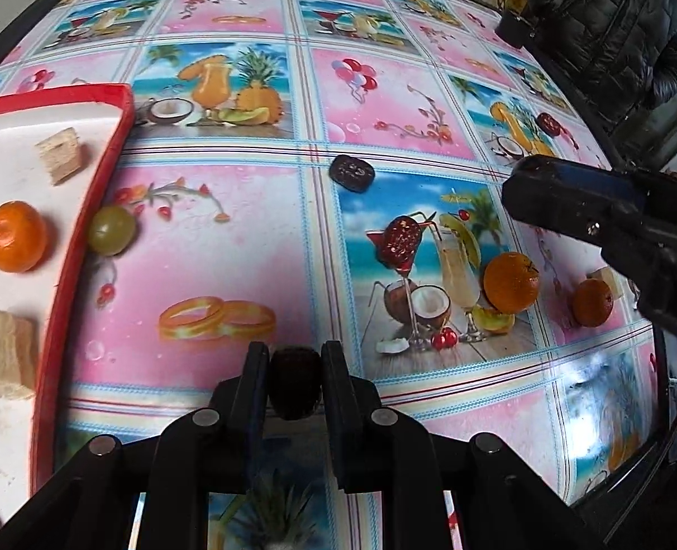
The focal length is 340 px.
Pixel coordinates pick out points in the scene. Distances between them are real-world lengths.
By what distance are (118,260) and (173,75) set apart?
163 mm

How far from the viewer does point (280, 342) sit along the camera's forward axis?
15.5cm

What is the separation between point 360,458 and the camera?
7.4cm

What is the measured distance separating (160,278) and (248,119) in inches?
4.90

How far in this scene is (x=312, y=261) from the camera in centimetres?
17.7

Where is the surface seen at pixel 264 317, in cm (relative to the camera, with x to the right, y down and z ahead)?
(-3.4, 2.0, 15.8)

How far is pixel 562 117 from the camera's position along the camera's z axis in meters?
0.369

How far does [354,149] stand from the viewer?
218 millimetres

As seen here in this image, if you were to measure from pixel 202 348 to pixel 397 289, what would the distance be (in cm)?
10.4

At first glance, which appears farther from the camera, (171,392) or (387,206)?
(387,206)

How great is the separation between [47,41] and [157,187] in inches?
11.43

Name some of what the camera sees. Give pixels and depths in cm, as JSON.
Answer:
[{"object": "small dark wrinkled fruit", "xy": [294, 384], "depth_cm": 11.2}, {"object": "green grape", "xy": [111, 230], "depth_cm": 13.6}, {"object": "red-rimmed white tray", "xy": [87, 210], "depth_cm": 12.6}, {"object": "reddish date", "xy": [401, 238], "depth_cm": 17.9}]

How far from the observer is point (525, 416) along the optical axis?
172 mm

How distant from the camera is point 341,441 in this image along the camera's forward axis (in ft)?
0.255

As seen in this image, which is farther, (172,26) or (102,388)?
(172,26)

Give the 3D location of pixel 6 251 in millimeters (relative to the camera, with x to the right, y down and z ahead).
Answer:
(-151, -9, 103)

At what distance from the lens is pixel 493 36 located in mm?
444

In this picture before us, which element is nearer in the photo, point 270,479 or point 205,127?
point 270,479
